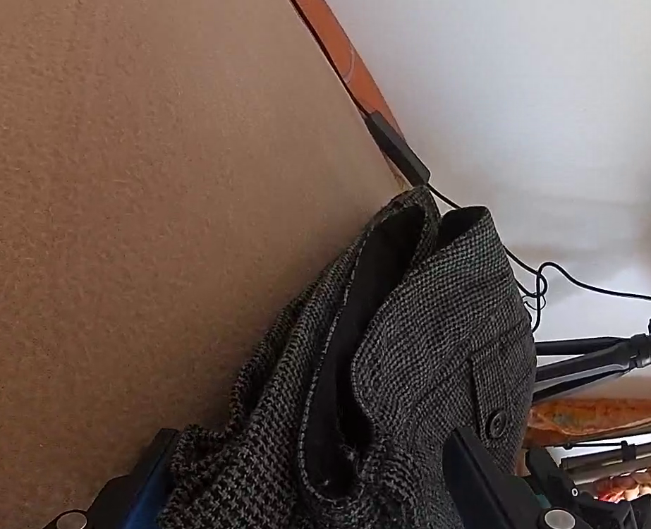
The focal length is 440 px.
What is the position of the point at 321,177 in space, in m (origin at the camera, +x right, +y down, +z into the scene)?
(-0.002, -0.046, 0.226)

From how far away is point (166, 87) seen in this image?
14.7 centimetres

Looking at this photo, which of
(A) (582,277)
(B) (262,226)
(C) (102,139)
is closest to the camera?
(C) (102,139)

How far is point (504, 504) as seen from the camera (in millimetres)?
73

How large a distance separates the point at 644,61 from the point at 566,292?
0.25 metres

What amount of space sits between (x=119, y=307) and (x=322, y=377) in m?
0.06

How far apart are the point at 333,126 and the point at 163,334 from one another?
0.18m

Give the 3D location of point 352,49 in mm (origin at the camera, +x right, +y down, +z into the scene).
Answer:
(24, -196, 359)

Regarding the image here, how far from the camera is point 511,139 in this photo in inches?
14.03

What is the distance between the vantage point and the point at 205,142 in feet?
0.52

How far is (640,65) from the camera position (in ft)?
0.90

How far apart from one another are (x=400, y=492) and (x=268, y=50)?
0.22 metres

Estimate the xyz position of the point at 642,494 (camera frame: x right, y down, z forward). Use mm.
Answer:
(379, 254, 357)

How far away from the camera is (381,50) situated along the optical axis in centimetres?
35.8

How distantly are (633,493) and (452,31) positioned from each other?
527 mm

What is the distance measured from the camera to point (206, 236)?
0.14 meters

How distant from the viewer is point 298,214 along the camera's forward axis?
0.20m

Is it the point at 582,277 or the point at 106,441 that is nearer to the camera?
the point at 106,441

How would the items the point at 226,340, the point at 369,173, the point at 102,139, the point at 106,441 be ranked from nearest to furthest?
the point at 106,441 → the point at 102,139 → the point at 226,340 → the point at 369,173

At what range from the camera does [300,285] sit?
0.18 m

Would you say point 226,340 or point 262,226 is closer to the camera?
point 226,340

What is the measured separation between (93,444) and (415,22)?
381 mm

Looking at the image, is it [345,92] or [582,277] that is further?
[582,277]
